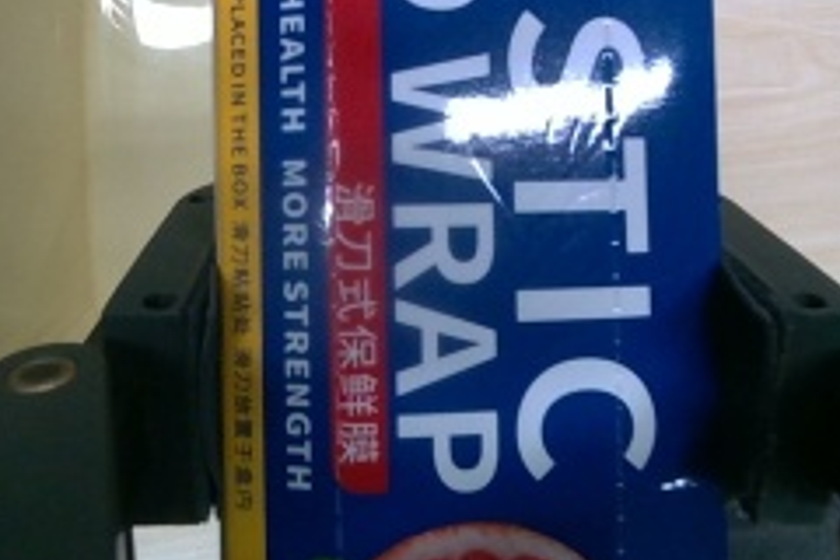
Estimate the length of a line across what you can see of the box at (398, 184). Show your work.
Physical size ~ 5.4 cm
Edge pixels: (217, 187), (714, 180)
Size in the image = sqrt((714 - 217)**2 + (187 - 180)**2) = 497 px
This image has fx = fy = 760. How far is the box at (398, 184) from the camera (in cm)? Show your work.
Distance from the camera = focal length * physical size / size in the image = 760 * 5.4 / 497 = 8.3 cm
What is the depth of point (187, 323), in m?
0.072
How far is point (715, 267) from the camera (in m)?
0.083
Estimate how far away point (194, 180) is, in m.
0.362
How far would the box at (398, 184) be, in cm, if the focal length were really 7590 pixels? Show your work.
Distance from the camera = focal length * physical size / size in the image = 7590 * 5.4 / 497 = 82.5 cm
